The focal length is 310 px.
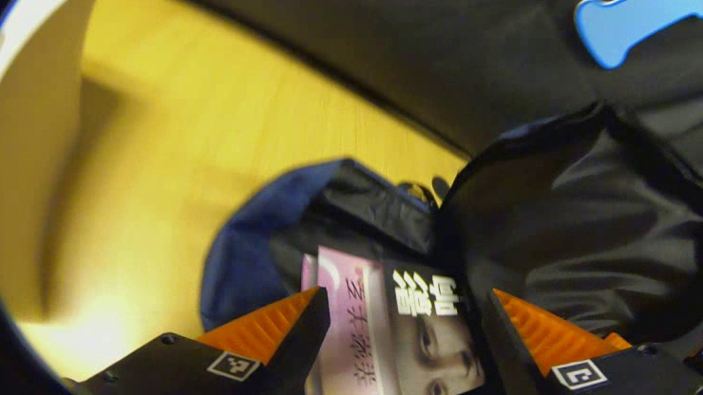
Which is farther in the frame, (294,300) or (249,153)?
(249,153)

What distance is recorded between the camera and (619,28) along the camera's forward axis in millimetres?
201

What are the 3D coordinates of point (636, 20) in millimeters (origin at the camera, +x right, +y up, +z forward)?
(334, 246, 180)

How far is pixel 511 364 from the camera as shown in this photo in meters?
0.09

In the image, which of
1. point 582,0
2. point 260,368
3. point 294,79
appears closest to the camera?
point 260,368

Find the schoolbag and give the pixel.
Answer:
(238, 272)

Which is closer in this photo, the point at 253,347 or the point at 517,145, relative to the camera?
the point at 253,347

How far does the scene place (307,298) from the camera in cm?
14.2

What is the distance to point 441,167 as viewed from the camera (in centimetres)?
51.6

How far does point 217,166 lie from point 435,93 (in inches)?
11.26

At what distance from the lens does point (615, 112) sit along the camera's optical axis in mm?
141

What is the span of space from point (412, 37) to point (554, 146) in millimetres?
200

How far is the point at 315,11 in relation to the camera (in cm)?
25.5

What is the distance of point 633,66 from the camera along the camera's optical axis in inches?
10.18

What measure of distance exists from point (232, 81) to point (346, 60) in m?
0.14

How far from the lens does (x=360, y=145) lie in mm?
431

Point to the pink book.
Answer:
[343,324]

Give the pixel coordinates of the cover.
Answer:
(428, 343)

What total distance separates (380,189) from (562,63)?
0.30m

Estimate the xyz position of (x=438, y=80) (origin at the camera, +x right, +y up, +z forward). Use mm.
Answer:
(104, 166, 339)
